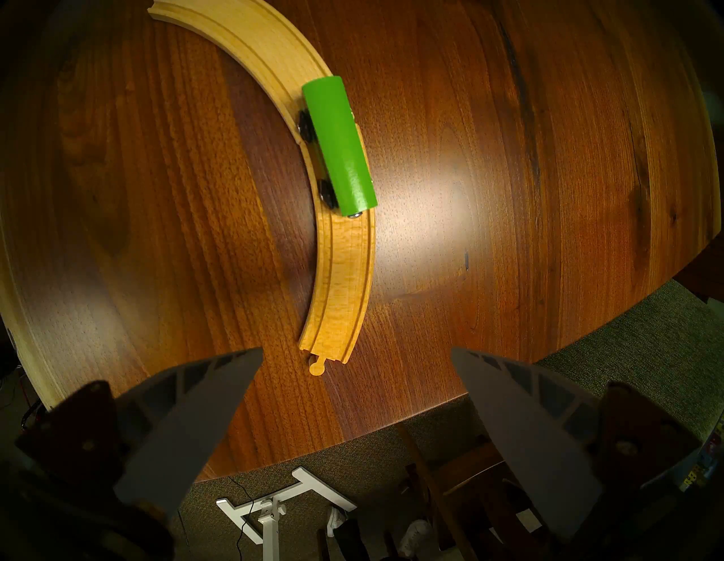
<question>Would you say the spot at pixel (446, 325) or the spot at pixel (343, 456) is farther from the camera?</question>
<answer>the spot at pixel (343, 456)</answer>
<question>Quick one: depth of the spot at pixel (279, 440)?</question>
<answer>~23.0 centimeters</answer>
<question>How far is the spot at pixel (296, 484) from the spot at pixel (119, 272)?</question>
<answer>~143.6 centimeters</answer>
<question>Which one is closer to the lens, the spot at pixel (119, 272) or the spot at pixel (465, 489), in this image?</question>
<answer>the spot at pixel (119, 272)</answer>
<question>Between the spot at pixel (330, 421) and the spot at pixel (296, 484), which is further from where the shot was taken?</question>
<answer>the spot at pixel (296, 484)</answer>
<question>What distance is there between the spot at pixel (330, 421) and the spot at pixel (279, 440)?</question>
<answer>~4.9 centimeters</answer>
